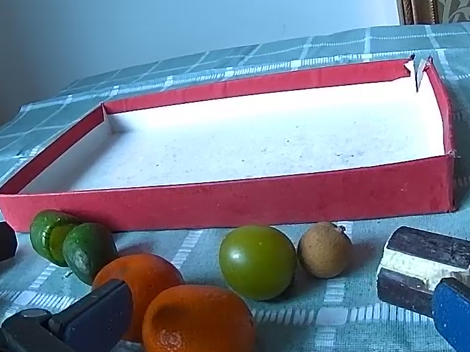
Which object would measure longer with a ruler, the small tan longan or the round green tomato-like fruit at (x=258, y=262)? The round green tomato-like fruit
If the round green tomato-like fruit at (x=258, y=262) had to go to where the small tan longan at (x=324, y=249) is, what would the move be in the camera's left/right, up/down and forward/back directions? Right: 2.9 cm, up: 0.4 cm, forward: 0.9 cm
